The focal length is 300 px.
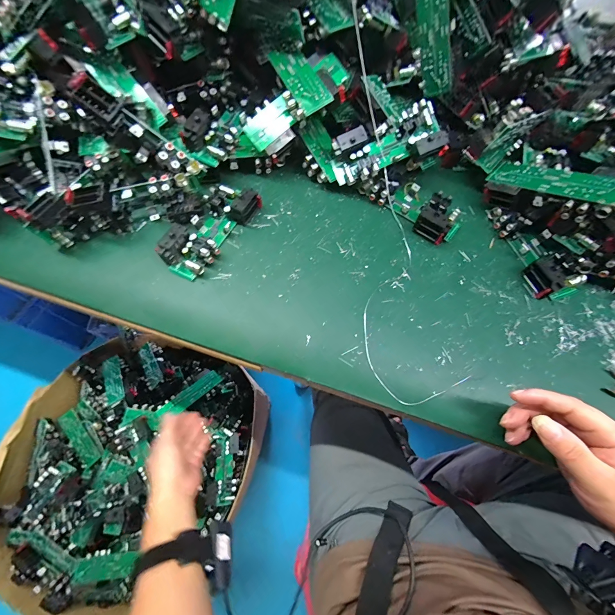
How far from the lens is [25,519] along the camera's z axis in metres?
0.609

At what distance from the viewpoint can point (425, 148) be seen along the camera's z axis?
1.223 feet

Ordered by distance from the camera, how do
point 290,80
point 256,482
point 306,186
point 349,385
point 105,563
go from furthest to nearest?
point 256,482, point 105,563, point 306,186, point 290,80, point 349,385

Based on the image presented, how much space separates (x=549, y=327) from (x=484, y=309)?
0.073m

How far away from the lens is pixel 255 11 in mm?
336

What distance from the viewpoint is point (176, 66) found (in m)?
0.399

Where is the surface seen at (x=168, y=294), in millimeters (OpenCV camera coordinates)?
(-161, -15, 349)

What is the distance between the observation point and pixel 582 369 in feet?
1.083

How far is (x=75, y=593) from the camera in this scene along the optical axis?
57.8 centimetres

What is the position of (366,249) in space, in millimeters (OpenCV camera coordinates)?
(75, -74, 384)

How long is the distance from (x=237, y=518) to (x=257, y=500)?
67 millimetres

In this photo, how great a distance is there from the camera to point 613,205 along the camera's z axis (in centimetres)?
30.4

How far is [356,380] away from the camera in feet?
1.020

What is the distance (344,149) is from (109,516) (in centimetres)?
74.4

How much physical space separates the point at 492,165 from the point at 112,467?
0.842 metres

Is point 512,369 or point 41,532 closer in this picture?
point 512,369

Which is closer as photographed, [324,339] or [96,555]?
[324,339]

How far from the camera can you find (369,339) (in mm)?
334

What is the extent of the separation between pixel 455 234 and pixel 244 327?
0.295 metres

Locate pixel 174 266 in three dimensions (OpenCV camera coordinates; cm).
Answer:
(-16.0, -5.0, 36.2)

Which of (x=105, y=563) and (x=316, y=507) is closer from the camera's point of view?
(x=316, y=507)

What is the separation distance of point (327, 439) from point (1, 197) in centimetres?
58.3

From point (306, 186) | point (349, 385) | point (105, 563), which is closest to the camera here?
point (349, 385)
